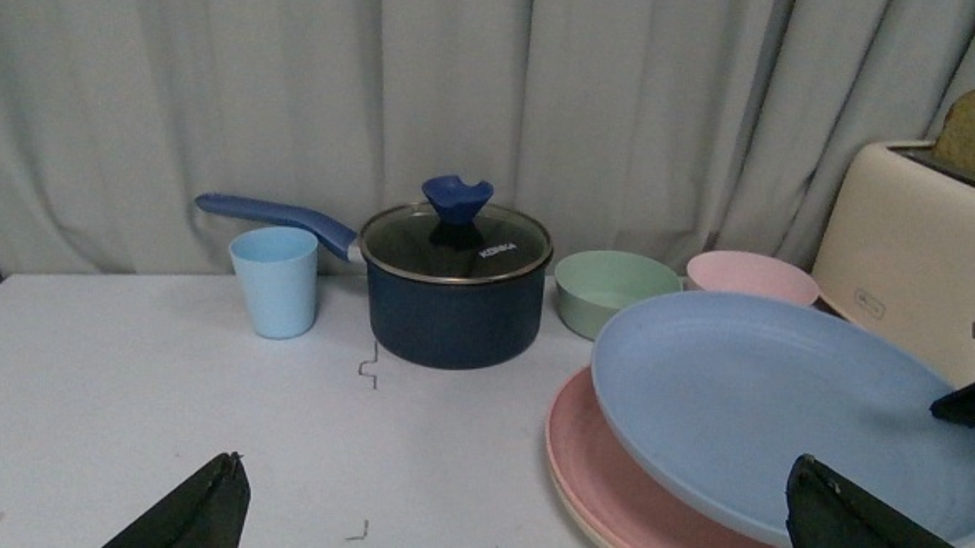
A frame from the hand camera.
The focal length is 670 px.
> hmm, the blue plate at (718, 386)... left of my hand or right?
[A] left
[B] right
[B]
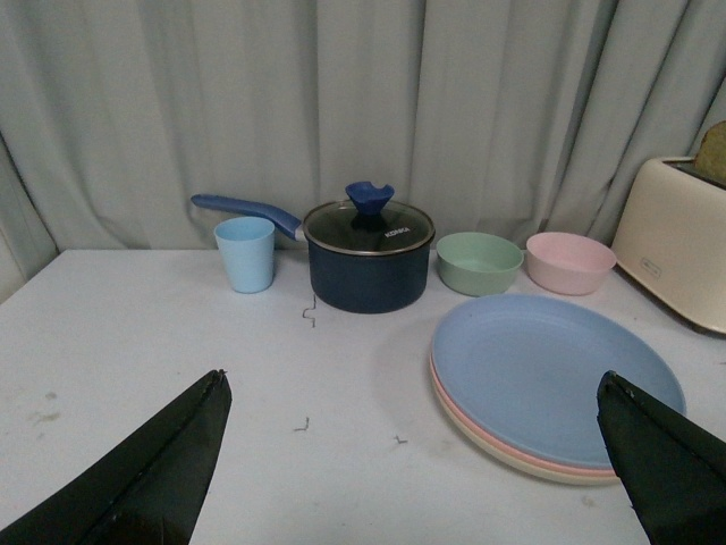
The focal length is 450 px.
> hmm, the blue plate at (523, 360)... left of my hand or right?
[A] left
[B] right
[B]
